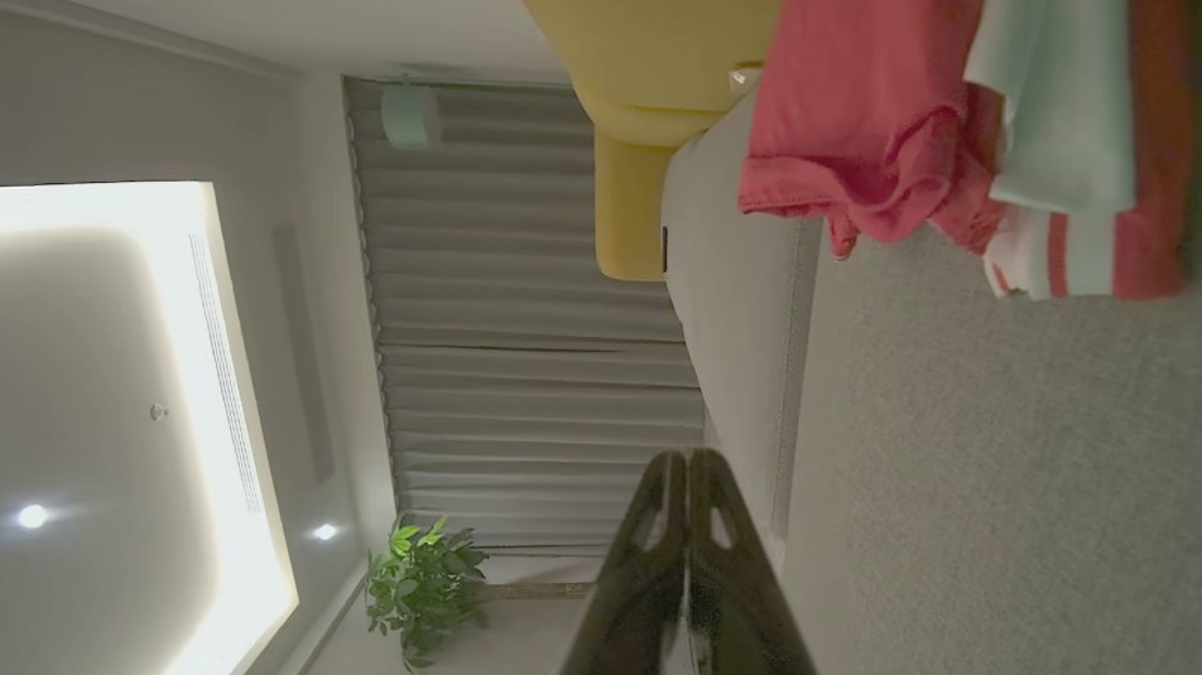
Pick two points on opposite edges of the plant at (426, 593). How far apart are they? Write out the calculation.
True size: about 76.9 cm
Opposite edges: (424, 668), (429, 529)
Size in pixels = sqrt((429 - 424)^2 + (668 - 529)^2) = 139 px
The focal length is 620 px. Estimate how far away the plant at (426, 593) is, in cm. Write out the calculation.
Distance = focal length * true size / size in pixels = 620 * 76.9 / 139 = 343.0 cm
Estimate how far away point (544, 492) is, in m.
4.313
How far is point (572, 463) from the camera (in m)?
4.245
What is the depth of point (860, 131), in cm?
17.2
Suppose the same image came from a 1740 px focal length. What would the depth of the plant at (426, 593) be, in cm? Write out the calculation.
Distance = focal length * true size / size in pixels = 1740 * 76.9 / 139 = 962.6 cm
